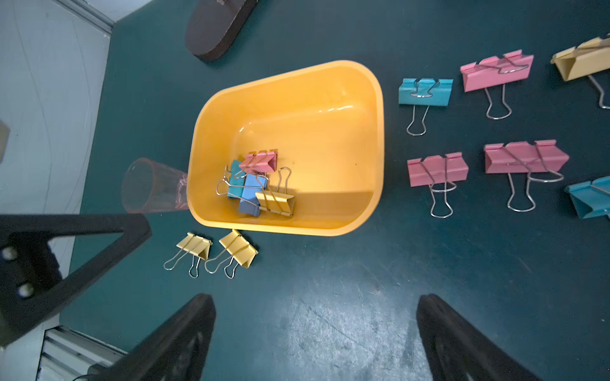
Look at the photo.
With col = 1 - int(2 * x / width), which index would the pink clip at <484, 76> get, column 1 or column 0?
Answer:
column 0
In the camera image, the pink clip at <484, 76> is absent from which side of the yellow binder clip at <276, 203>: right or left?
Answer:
left
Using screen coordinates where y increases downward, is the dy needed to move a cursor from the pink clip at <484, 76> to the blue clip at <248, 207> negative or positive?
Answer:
positive
